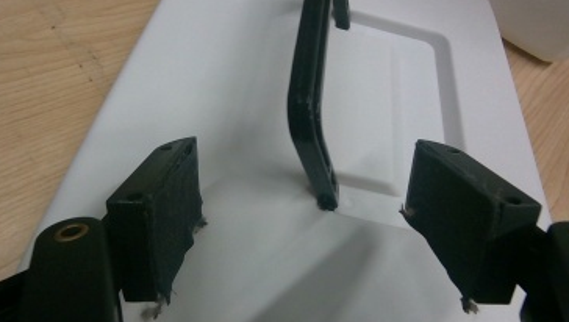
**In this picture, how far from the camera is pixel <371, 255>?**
I'd estimate 11.3 cm.

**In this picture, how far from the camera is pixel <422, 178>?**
I'd estimate 9.2 cm.

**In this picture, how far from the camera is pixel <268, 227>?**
I'd estimate 11.2 cm.

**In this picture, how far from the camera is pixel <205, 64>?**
I'd estimate 14.1 cm.

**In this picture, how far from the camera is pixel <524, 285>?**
I'd estimate 7.0 cm.

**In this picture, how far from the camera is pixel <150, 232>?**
I'd estimate 6.6 cm.

